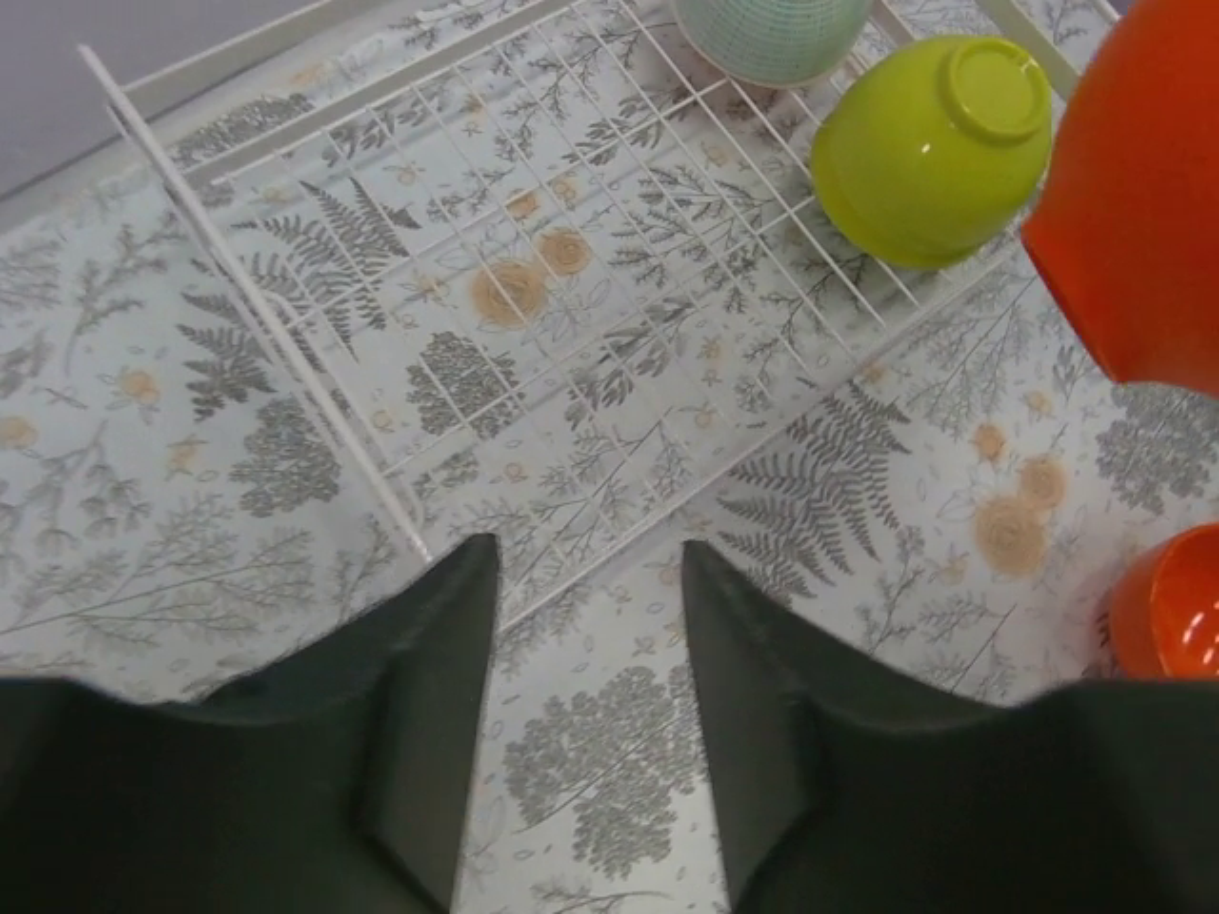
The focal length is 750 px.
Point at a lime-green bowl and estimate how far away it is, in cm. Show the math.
Pixel: (934, 147)
Edge pixels: (876, 65), (1001, 231)
Size in the image = sqrt((1001 - 876)**2 + (231 - 65)**2) = 208 px
Physical size ~ 10.3 cm
Depth = focal length * physical size / size in the image = 750 * 10.3 / 208 = 37.1 cm
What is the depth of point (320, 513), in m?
0.368
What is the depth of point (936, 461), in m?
0.427
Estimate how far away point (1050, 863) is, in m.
0.042
